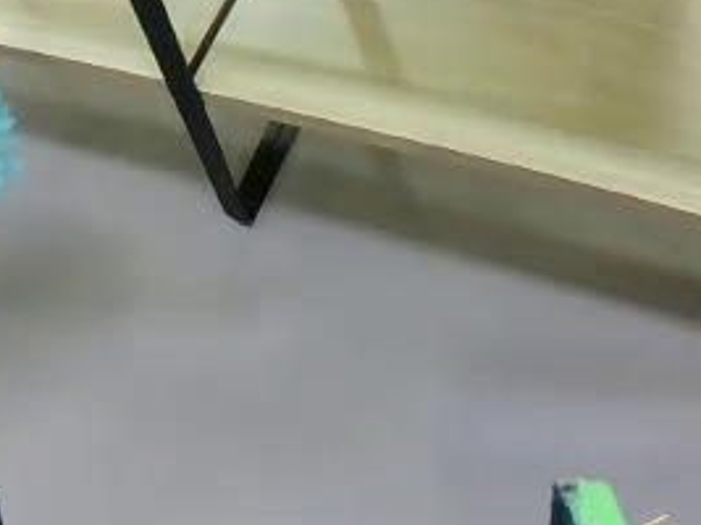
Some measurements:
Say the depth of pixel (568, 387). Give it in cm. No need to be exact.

60 cm

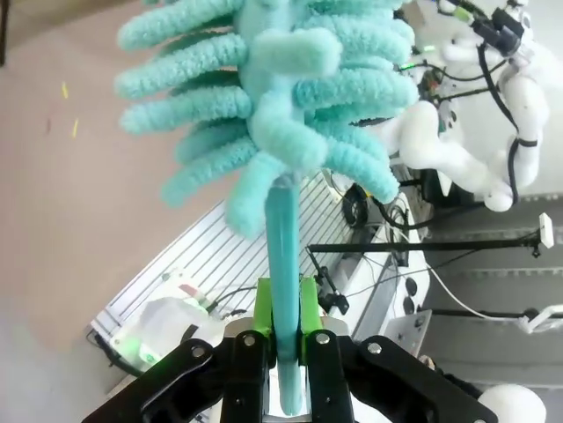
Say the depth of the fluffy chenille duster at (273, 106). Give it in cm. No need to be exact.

7 cm

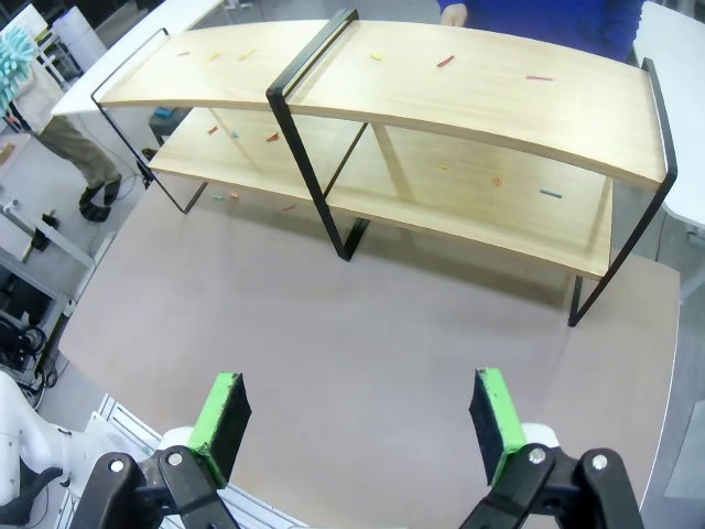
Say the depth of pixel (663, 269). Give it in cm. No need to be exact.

55 cm

